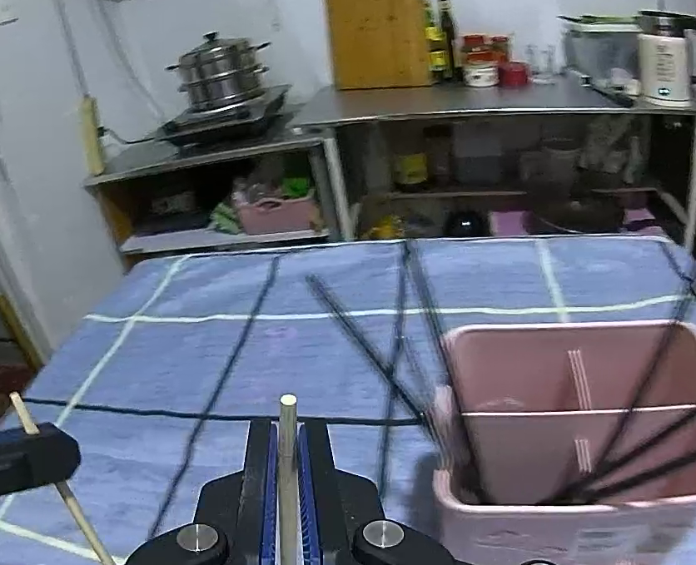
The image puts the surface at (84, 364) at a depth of 52.3 cm.
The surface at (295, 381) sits 45.6 cm from the camera.
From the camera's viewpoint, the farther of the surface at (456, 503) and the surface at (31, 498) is the surface at (31, 498).
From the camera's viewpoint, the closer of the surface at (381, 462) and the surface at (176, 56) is the surface at (381, 462).
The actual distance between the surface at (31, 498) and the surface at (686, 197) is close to 161.0 cm.
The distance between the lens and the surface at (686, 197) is 124.3 cm.
